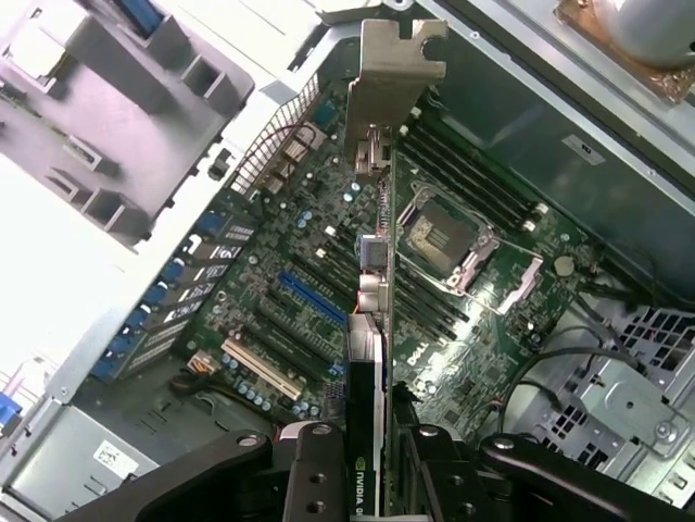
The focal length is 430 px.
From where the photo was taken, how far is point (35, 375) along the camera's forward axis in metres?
0.286

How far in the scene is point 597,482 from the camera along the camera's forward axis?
3.31 inches

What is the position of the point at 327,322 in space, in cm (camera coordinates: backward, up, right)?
(-40.7, -5.4, -1.8)

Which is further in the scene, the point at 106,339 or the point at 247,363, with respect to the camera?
the point at 247,363

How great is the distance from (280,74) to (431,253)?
8.39 inches

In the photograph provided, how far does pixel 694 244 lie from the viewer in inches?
11.75

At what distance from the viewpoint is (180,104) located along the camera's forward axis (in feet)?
1.362

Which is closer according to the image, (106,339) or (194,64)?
(106,339)

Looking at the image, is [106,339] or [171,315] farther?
[171,315]

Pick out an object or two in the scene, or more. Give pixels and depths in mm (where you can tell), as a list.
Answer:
- gpu [371,325]
- motherboard [478,325]: 410 mm
- CPU socket [444,227]: 405 mm

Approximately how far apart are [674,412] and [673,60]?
0.329 m

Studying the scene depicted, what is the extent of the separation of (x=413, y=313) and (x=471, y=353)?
6.9 cm

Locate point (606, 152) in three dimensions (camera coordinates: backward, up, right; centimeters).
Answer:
(-26.8, 7.2, 16.5)

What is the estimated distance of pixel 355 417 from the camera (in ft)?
0.419

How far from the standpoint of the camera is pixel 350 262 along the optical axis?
0.404 metres

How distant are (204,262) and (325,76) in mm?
173

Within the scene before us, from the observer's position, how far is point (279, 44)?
0.421 m

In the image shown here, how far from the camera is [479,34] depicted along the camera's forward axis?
0.256 m
